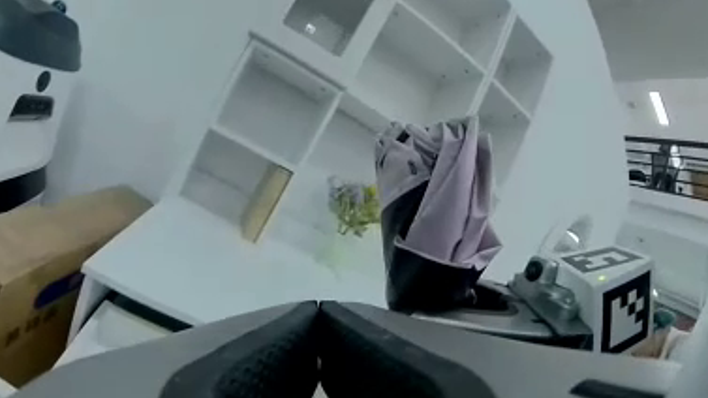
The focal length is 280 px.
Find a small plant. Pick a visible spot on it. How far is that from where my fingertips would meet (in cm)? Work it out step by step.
Where the fingertips would meet: at (335, 296), depth ≈ 11.0 cm
Small plant: at (355, 207), depth ≈ 94.7 cm
Ahead = object depth - fingertip depth = 94.7 - 11.0 = 83.7 cm
Right of the fingertips ≈ 12.7 cm
Down from the fingertips ≈ 8.5 cm
Total distance = √(ahead² + right² + down²) = √(83.7² + 12.7² + 8.5²) = 85.1 cm
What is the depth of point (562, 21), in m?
1.231
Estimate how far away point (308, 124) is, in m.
1.021
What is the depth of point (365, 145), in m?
1.092
